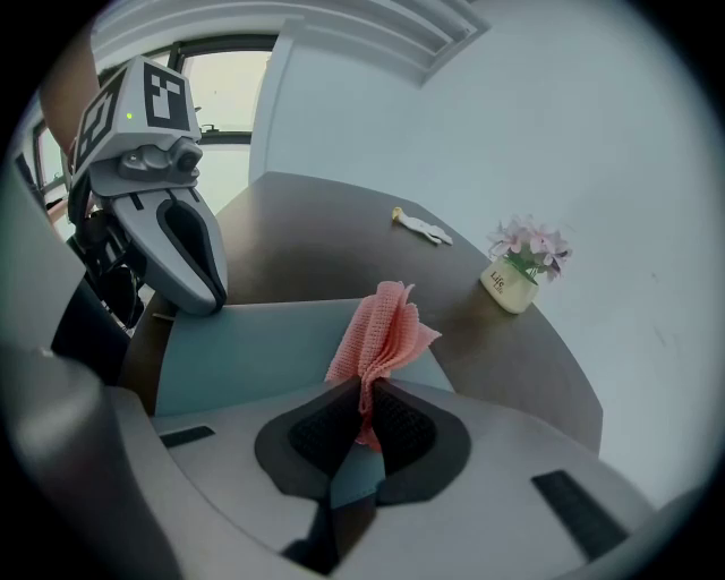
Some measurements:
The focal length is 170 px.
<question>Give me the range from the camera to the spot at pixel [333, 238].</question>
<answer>about 0.296 m</answer>
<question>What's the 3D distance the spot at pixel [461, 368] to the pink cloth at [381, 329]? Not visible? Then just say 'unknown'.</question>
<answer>about 0.127 m</answer>
